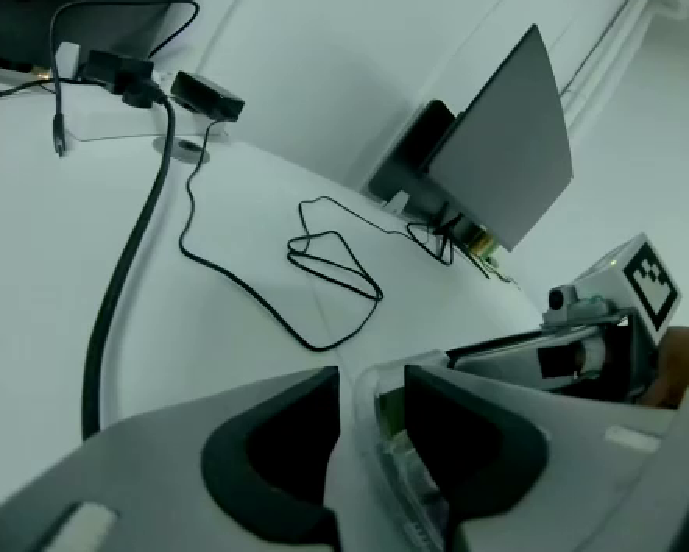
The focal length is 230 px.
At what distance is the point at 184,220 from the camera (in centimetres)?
15.8

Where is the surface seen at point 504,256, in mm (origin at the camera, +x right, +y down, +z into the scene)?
(770, -85, 978)

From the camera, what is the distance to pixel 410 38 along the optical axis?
1.110ft

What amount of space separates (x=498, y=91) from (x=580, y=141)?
951mm

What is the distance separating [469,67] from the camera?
1.374ft

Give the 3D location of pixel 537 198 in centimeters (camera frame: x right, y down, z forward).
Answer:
(58.1, -23.0, 54.9)

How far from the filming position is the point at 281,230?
0.728ft

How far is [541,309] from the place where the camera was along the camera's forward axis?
2.834ft

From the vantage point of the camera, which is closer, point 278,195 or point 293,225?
point 293,225

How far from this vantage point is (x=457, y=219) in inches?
23.04

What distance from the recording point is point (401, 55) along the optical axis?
0.365 m

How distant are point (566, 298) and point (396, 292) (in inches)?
6.86

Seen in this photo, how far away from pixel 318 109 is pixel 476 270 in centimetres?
60.4

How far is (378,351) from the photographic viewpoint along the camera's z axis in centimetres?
17.4

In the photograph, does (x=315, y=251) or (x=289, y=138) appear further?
(x=289, y=138)

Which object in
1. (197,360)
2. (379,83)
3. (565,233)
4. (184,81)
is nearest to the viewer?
(197,360)

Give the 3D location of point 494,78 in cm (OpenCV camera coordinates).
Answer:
(23.4, -31.8, 25.5)

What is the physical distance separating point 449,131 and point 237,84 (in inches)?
14.80

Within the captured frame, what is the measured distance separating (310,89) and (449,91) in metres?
0.363

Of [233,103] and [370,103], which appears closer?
[233,103]

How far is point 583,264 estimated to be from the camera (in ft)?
2.364

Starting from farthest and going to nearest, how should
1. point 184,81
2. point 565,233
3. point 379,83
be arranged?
point 565,233 → point 379,83 → point 184,81

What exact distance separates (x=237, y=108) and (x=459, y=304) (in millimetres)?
420
